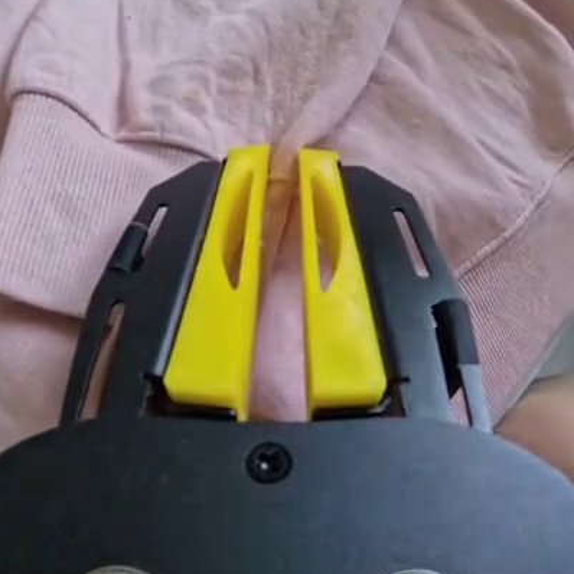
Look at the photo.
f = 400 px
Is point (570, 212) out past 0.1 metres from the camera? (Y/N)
Y.

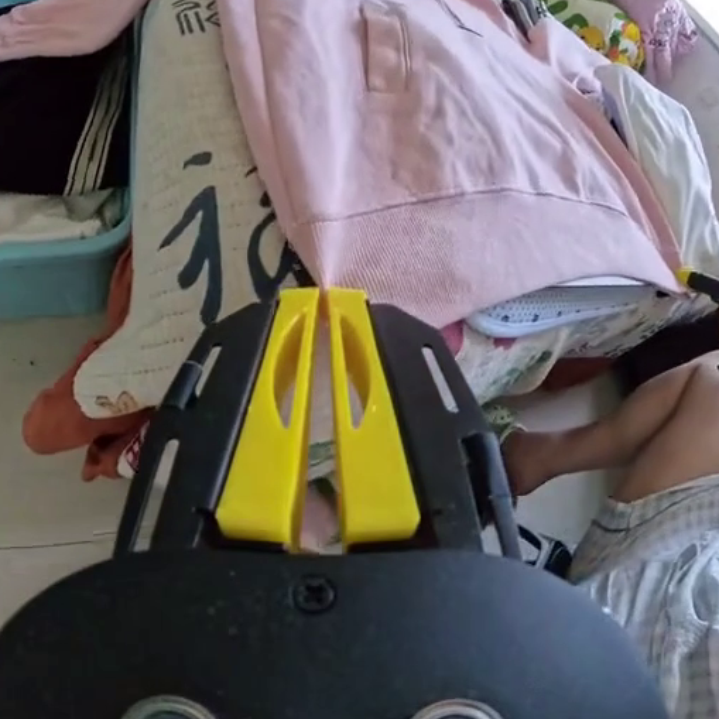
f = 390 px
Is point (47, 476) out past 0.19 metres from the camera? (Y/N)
Y.

